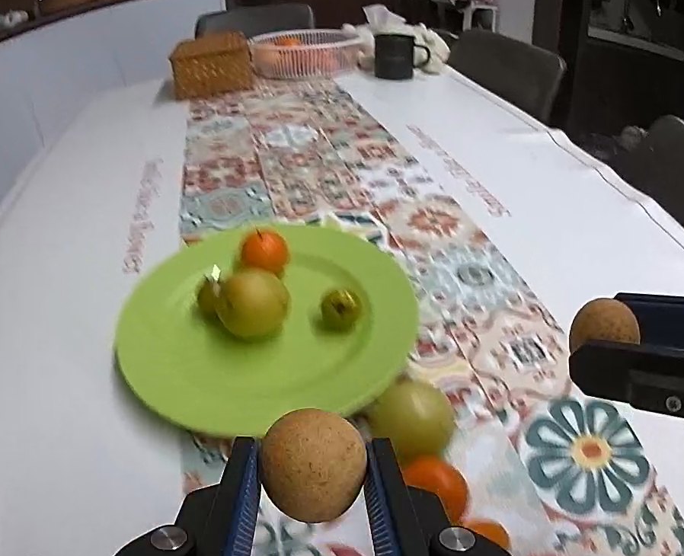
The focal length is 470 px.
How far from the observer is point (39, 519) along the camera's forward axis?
0.214 metres

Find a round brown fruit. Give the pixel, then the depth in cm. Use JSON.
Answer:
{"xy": [314, 478], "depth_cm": 10.1}

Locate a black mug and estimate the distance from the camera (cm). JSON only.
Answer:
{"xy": [397, 55], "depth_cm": 89.0}

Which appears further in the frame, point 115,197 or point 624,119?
point 624,119

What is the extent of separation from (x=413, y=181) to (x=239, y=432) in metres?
0.375

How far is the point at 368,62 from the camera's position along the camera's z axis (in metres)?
0.981

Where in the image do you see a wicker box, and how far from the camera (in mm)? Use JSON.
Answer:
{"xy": [212, 63], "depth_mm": 830}

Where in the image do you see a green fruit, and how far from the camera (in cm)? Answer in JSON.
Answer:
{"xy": [413, 417], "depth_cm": 23.6}

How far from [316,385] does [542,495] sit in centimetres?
15.6

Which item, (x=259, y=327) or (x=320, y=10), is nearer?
(x=259, y=327)

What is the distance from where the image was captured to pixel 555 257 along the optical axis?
42.1 cm

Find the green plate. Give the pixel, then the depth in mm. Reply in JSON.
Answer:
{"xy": [180, 364], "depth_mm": 304}

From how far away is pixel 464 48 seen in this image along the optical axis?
0.989 meters

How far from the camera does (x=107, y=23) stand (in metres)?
1.543

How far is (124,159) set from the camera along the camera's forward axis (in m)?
0.630

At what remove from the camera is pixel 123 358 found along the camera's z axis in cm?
29.2

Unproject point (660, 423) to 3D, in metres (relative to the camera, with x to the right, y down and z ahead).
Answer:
(0.230, 0.096, 0.268)

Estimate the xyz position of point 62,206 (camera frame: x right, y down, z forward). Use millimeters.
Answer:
(-360, -104, 530)

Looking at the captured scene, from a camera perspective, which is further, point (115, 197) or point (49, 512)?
point (115, 197)

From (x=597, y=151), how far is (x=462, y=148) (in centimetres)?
174.8

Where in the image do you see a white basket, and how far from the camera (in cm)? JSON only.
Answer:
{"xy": [306, 52], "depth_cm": 90.4}

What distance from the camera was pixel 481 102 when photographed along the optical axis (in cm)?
82.3

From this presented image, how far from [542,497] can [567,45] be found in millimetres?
2077
